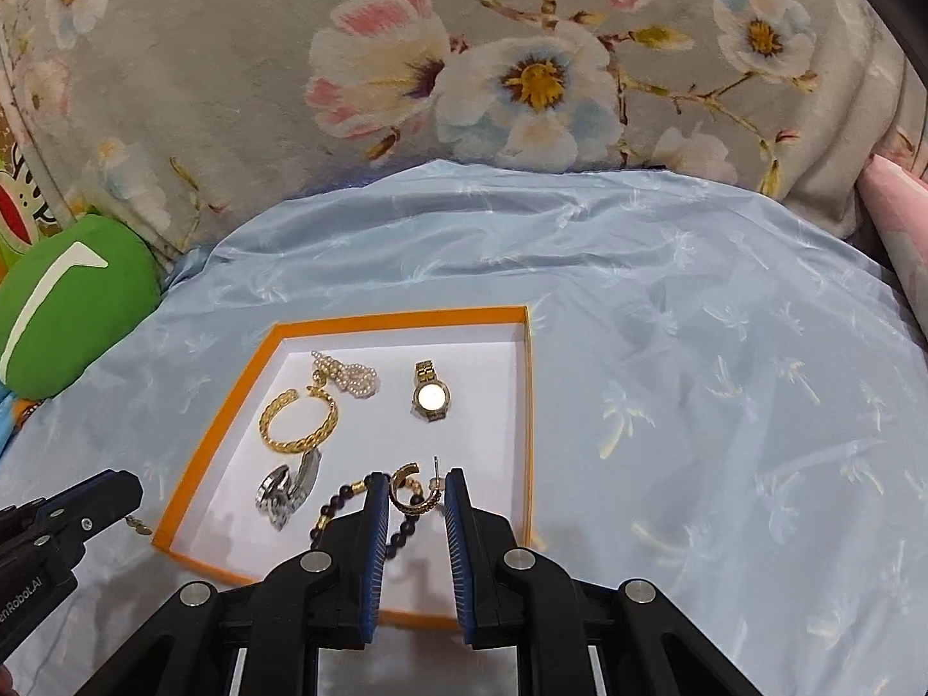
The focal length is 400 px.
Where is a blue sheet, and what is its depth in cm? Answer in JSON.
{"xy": [736, 406], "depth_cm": 19.2}
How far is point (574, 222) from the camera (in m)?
0.34
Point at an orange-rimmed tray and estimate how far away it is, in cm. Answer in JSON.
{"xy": [222, 419], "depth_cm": 25.6}
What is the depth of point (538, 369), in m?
0.26
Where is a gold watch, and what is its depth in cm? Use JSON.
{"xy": [430, 393], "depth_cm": 25.0}
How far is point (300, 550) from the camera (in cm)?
20.2
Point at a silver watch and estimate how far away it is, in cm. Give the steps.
Location: (286, 489)
Edges: (273, 469), (307, 498)
Size in the image = sqrt((307 - 273)^2 + (498 - 469)^2) = 45 px
True size: about 2.6 cm
Distance from the camera = focal length * true size / size in the image = 400 * 2.6 / 45 = 23.1 cm
